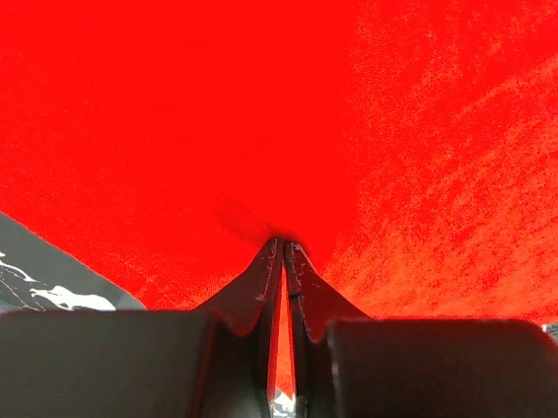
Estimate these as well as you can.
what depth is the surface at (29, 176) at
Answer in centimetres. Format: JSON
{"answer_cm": 14}
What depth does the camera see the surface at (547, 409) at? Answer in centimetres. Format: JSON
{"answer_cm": 3}
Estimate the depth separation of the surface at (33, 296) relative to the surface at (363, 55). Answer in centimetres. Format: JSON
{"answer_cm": 9}
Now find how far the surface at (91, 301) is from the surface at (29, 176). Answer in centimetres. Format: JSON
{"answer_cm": 8}
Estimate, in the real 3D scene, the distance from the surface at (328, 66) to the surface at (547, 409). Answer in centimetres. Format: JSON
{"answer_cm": 9}
